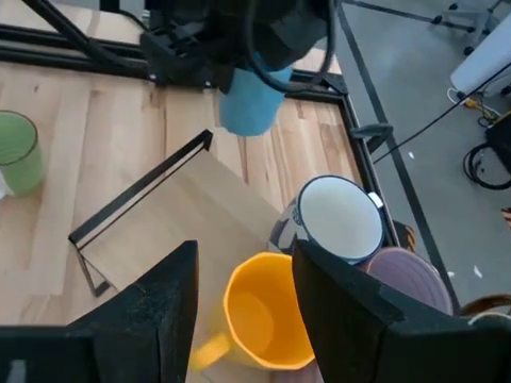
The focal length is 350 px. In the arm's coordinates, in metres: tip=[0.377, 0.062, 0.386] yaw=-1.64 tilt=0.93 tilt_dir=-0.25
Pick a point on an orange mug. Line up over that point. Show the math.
Orange mug: at (260, 338)
Where the gripper would land: (153, 365)
Gap right in the image ≈ 0.092 m
Gap up in the image ≈ 0.013 m
Image right, in the arm's axes = (cos(yaw), sin(yaw)) = (cos(-1.64), sin(-1.64)) = (-0.069, -0.998)
Image up, in the arm's axes = (-sin(yaw), cos(yaw)) = (0.998, -0.069)
Move = gap right × image right + gap up × image up = 0.092 × (-0.069, -0.998) + 0.013 × (0.998, -0.069) = (0.007, -0.093) m
Target = tip + move = (0.377, 0.062) + (0.007, -0.093) = (0.384, -0.031) m
Distance to move = √(0.007² + (-0.093)²) = 0.093 m
Lined up before moving (within 0.02 m)? 0.093 ≥ 0.02, so no
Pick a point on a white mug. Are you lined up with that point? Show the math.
White mug: at (331, 217)
Where the gripper would land: (153, 365)
Gap right in the image ≈ 0.131 m
Gap up in the image ≈ 0.103 m
Image right, in the arm's axes = (cos(yaw), sin(yaw)) = (cos(-1.64), sin(-1.64)) = (-0.069, -0.998)
Image up, in the arm's axes = (-sin(yaw), cos(yaw)) = (0.998, -0.069)
Move = gap right × image right + gap up × image up = 0.131 × (-0.069, -0.998) + 0.103 × (0.998, -0.069) = (0.094, -0.138) m
Target = tip + move = (0.377, 0.062) + (0.094, -0.138) = (0.471, -0.076) m
Distance to move = √(0.094² + (-0.138)²) = 0.167 m
Lined up (within 0.02 m)? 0.167 ≥ 0.02, so no
